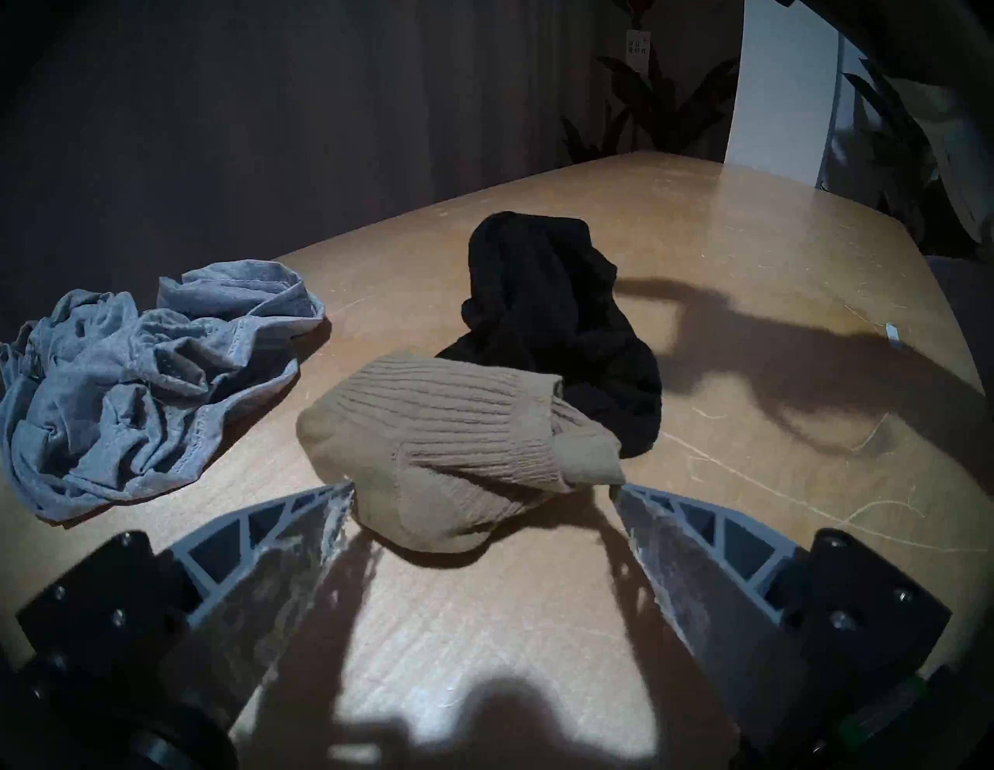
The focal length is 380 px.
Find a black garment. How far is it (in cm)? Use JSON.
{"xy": [558, 321], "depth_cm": 15.7}
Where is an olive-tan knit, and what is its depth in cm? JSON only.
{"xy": [450, 445], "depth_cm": 11.3}
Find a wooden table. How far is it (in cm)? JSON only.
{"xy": [751, 258], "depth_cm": 33.5}
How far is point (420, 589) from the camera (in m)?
0.121
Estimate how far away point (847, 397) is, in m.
0.185
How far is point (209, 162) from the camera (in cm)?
65.5
